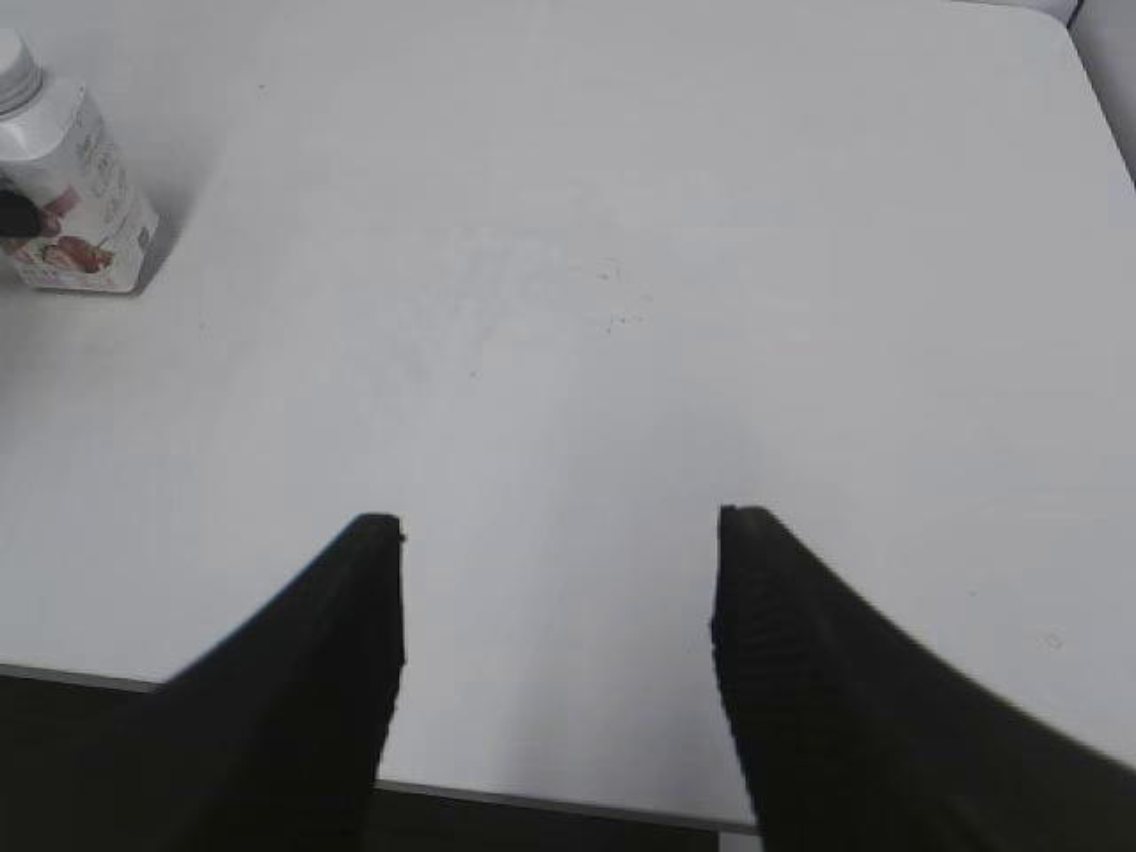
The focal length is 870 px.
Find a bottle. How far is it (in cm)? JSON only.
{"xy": [75, 189], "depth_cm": 38.6}
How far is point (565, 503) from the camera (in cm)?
38.6
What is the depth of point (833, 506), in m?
0.39
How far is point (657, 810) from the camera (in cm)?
31.3
